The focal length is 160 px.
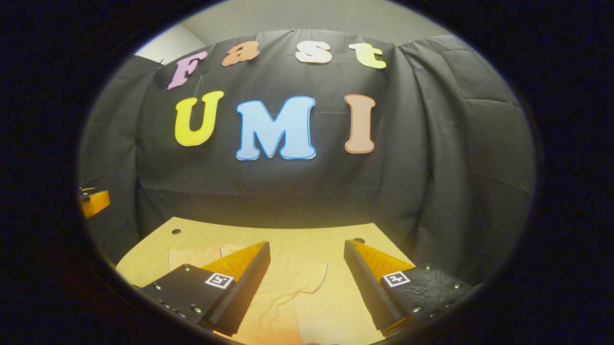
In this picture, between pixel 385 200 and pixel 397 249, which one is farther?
pixel 385 200

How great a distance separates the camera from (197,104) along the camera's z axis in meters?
0.57

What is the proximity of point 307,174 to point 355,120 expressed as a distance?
36.2 centimetres

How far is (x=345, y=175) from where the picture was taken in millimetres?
689

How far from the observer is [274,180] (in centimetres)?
66.3

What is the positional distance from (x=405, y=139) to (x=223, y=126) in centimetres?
87.3

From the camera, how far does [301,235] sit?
2.078ft

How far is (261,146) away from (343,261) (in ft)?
2.01

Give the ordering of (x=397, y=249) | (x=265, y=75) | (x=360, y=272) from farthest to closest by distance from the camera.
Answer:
(x=265, y=75) > (x=397, y=249) > (x=360, y=272)

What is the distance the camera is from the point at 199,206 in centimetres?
64.9

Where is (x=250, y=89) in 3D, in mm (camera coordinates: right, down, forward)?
(-279, -484, 601)

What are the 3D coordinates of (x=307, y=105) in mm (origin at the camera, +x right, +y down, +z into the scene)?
(-2, -363, 622)

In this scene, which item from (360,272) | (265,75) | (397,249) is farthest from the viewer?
(265,75)

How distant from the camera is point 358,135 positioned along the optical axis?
654mm

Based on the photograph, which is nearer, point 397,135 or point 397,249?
point 397,249

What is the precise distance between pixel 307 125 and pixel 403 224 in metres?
0.74

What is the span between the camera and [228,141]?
2.039 ft

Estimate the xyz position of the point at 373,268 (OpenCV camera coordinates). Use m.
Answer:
(0.047, 0.075, 0.084)

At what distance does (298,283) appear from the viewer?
1.126ft

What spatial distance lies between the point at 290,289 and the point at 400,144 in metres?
0.79

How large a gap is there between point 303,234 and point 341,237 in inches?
6.58

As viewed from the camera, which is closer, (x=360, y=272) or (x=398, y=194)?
(x=360, y=272)

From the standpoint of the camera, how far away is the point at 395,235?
2.239 ft
